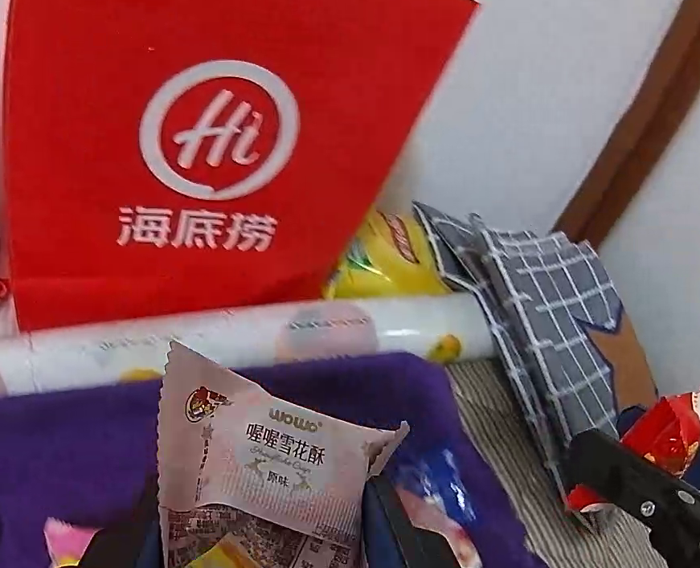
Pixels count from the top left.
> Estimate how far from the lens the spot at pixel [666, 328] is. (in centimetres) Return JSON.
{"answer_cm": 58.4}
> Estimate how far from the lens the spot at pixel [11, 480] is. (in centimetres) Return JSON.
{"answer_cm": 19.9}
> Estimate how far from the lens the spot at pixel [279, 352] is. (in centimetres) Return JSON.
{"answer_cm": 30.4}
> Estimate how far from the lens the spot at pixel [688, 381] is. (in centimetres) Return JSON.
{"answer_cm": 55.2}
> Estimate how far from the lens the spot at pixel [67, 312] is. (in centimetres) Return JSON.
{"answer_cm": 27.5}
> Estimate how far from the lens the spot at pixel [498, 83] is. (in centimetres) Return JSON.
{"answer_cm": 46.7}
